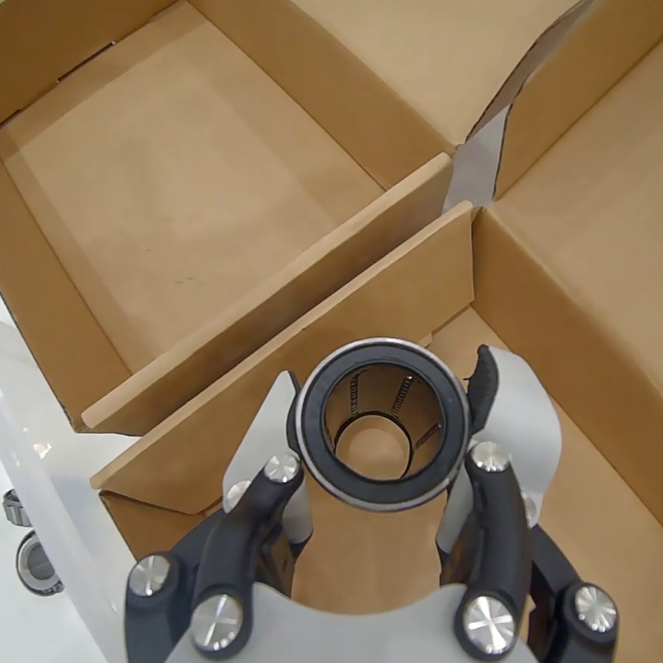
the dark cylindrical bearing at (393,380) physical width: 48 mm
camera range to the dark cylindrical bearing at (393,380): 116 mm
